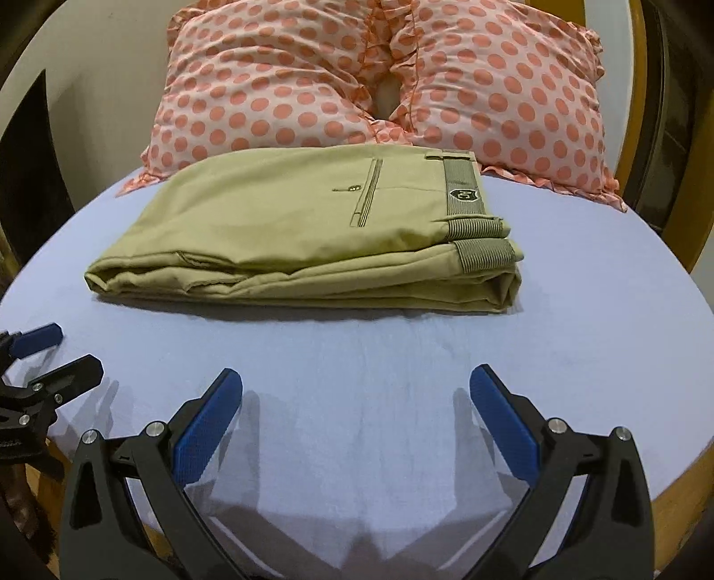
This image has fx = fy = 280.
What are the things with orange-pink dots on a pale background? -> Two pillows
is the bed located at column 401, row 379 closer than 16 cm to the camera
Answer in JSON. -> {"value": true}
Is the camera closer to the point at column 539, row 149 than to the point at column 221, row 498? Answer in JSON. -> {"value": false}
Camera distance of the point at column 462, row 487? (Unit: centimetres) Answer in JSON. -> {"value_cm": 8.4}
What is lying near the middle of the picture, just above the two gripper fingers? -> It is a folded olive-green garment, probably a pair of trousers.
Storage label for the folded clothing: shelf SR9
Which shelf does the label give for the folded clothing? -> Shelf SR9
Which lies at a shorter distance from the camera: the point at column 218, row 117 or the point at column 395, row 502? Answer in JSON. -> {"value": "point at column 395, row 502"}
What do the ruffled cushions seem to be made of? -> Fabric
